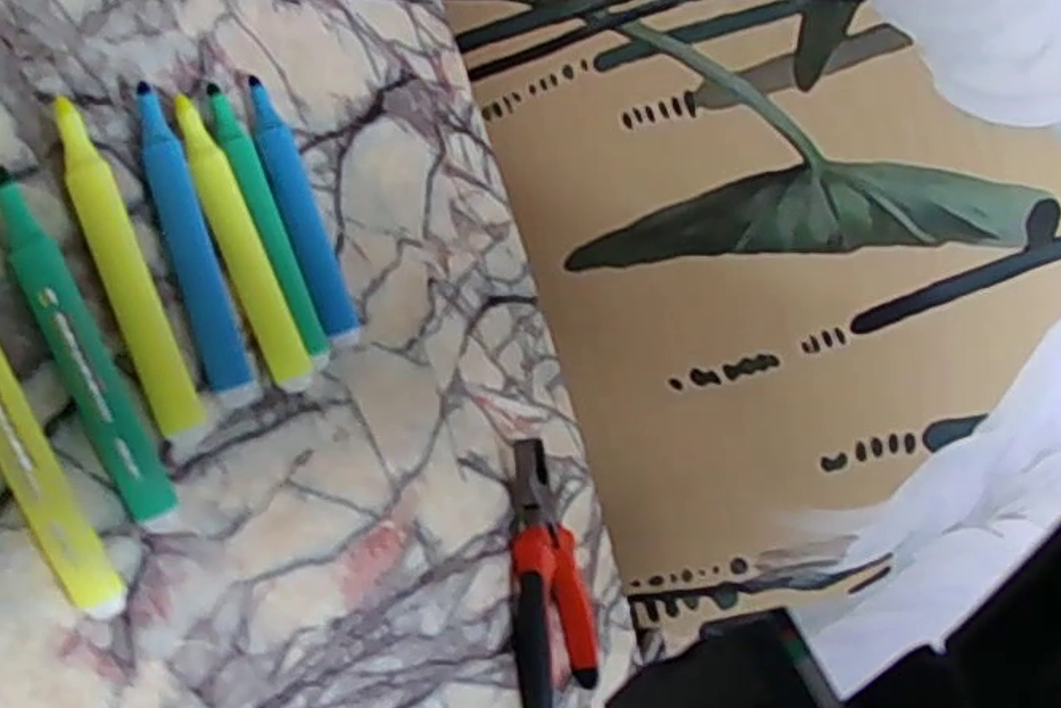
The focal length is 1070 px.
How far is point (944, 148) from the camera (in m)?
0.640
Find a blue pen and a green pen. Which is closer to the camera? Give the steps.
Blue pen: pixel (182, 223), depth: about 36.9 cm
Green pen: pixel (46, 285), depth: about 30.3 cm
Depths: 30.3 < 36.9
Closer to the camera: green pen
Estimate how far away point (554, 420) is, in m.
0.687
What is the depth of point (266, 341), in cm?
40.3
